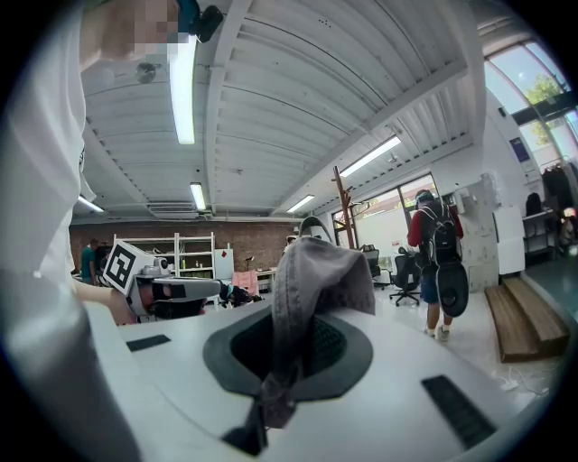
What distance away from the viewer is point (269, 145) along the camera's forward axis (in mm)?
1959

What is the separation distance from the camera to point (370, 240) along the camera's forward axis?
149.07 inches

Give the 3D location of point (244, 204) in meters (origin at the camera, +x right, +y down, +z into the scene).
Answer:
(-1.479, -0.871, 4.069)

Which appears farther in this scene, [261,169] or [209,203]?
[209,203]

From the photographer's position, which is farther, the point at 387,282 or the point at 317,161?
the point at 387,282

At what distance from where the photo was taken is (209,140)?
139.1 cm

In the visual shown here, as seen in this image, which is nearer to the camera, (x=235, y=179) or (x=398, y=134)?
(x=398, y=134)

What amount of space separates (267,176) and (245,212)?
2.25 m

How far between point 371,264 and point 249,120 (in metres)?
3.94

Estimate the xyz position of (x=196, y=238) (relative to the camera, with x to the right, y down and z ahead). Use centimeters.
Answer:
(-264.4, 17.6, 333.5)

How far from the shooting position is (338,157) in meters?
2.09

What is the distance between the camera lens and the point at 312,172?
2.68 metres

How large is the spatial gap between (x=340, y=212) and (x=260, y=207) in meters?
2.89

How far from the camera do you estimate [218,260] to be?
137.04 inches

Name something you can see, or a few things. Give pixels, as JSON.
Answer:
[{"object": "cap", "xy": [316, 271]}]

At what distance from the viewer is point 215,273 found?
11.041 ft

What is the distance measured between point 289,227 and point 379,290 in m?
3.78

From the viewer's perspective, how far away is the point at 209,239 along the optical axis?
3616 mm
